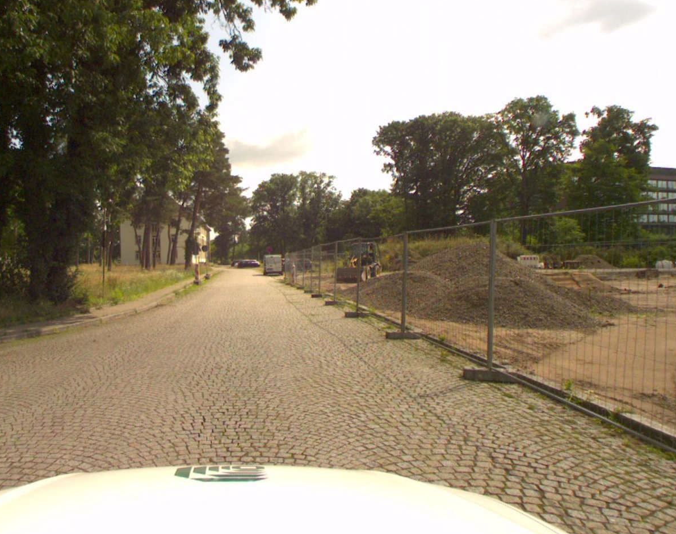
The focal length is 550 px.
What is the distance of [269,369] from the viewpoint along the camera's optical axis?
746 centimetres

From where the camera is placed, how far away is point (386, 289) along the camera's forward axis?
2053 centimetres

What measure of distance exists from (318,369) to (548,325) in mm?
9443

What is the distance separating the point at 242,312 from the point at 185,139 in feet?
17.7

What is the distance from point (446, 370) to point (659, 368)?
4.35 m

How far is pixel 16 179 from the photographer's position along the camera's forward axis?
15.8 m

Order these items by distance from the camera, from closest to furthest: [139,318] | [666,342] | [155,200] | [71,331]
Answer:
[71,331] < [666,342] < [139,318] < [155,200]

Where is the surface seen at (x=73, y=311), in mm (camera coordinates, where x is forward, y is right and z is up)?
(15139, -7935, -1319)

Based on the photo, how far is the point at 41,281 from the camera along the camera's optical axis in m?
15.7

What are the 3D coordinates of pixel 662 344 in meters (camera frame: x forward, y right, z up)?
(12.61, 6.06, -1.48)

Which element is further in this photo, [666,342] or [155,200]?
[155,200]

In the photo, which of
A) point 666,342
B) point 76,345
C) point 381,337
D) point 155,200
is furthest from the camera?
point 155,200

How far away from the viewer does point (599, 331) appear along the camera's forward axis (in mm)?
14560

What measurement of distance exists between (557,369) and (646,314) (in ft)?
34.6

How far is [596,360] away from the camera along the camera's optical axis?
35.6ft

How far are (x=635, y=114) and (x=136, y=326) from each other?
88266 mm

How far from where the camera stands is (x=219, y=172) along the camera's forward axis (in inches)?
2562

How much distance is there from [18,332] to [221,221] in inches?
2089

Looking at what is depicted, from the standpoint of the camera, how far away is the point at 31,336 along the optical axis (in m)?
11.3

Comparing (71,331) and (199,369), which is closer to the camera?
(199,369)

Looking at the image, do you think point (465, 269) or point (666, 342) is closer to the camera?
point (666, 342)

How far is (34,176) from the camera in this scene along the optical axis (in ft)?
46.7

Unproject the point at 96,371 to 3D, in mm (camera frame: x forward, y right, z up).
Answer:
(6952, -3298, -1418)
